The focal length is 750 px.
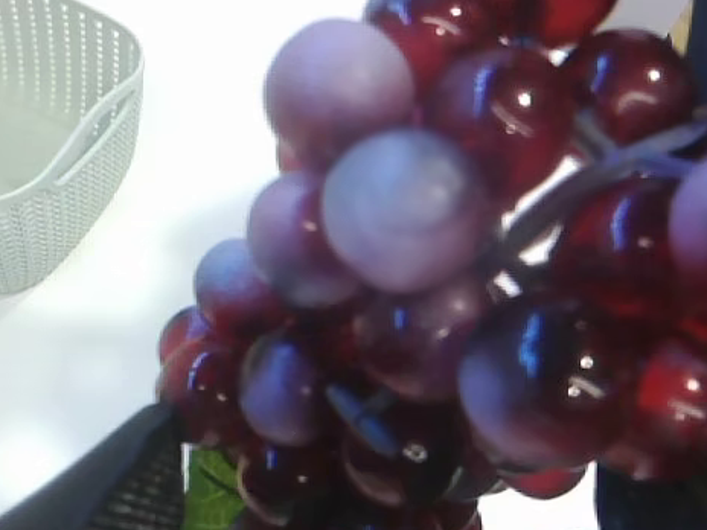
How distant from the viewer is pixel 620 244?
84mm

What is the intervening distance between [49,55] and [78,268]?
0.421 ft

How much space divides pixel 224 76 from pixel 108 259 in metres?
0.174

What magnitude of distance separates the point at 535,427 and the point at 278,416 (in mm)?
40

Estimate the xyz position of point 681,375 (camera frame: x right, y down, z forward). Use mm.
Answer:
(37, 13, 85)

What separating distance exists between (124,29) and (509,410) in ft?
1.245

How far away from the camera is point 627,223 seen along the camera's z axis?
0.084 metres

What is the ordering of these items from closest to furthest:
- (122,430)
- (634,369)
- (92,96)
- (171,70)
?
(634,369), (122,430), (92,96), (171,70)

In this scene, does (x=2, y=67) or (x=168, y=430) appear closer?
(x=168, y=430)

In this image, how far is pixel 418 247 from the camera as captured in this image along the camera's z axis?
3.38 inches

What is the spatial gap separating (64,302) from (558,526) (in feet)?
0.916

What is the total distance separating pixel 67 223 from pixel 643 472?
0.351m

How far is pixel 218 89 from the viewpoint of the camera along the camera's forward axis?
521 millimetres

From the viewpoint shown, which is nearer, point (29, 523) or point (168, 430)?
point (29, 523)

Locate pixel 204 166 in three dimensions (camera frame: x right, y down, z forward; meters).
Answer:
(-0.094, -0.062, 0.476)

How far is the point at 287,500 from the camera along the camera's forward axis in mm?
115

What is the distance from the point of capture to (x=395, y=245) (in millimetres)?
86

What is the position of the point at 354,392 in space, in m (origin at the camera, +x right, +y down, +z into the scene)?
(0.000, 0.018, 0.105)

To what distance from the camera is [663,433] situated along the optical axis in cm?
8.5

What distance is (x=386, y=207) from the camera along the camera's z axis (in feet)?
0.280

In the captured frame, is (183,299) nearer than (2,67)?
Yes

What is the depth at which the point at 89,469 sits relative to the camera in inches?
3.78

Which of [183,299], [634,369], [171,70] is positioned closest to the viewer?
[634,369]
